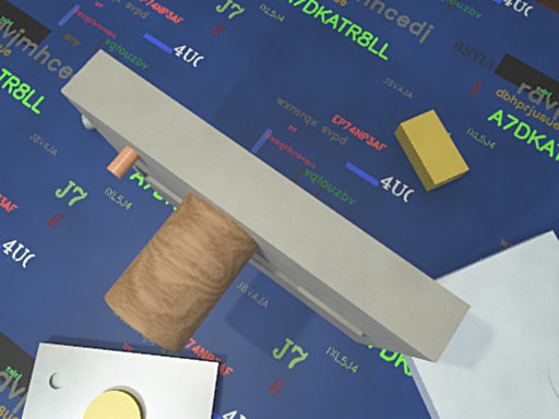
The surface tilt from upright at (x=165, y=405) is 90 deg.
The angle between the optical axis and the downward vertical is 15 deg.
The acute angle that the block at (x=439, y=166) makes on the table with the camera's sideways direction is 66 deg.
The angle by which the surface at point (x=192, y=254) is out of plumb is 81 deg.
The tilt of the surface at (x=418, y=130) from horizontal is 0 deg.
